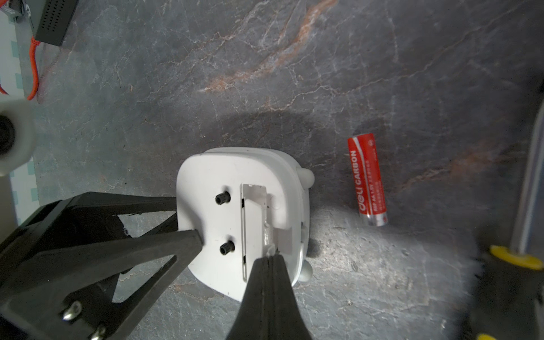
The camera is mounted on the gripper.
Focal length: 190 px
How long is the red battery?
~47mm

